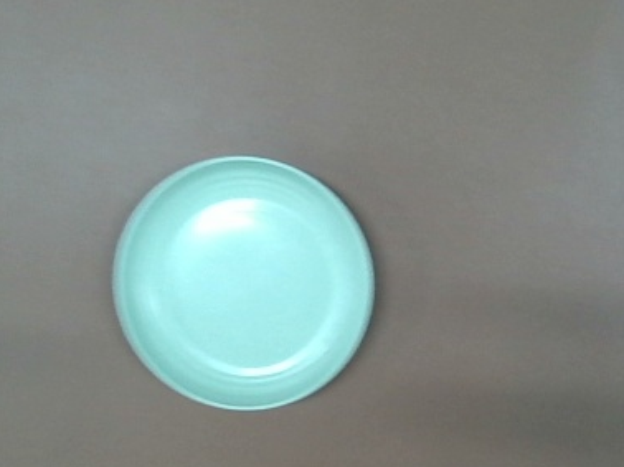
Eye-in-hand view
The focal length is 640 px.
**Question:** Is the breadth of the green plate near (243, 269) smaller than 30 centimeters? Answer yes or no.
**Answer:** Yes

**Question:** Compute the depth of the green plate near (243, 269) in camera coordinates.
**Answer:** Approximately 52 centimeters

